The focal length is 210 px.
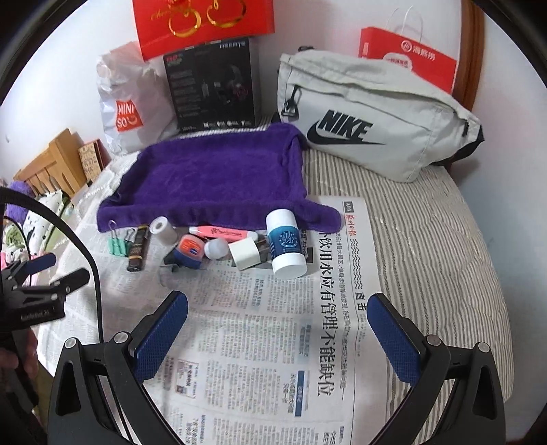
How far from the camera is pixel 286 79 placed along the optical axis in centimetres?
32.6

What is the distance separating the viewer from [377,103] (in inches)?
10.63

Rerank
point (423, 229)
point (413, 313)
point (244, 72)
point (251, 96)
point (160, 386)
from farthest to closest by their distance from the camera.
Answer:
point (251, 96) > point (244, 72) > point (423, 229) > point (413, 313) > point (160, 386)

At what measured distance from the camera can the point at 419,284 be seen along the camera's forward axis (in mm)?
215

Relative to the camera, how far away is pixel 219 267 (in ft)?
0.795

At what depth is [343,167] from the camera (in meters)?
0.360

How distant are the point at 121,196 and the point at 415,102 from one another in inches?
20.64

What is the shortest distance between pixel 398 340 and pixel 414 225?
262mm

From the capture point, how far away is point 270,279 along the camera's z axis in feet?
0.761

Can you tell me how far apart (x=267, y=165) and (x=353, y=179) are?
0.152m

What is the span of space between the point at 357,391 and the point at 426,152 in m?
0.354

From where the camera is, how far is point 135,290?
0.218m

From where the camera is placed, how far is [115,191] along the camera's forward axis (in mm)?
296

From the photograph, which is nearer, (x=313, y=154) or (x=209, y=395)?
(x=209, y=395)

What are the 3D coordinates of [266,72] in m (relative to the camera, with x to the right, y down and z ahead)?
(-0.029, -0.401, 0.416)

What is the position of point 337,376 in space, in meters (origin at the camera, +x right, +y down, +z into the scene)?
(0.057, 0.137, 0.162)

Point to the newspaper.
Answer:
(260, 342)

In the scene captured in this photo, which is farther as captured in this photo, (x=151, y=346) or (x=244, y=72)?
(x=244, y=72)
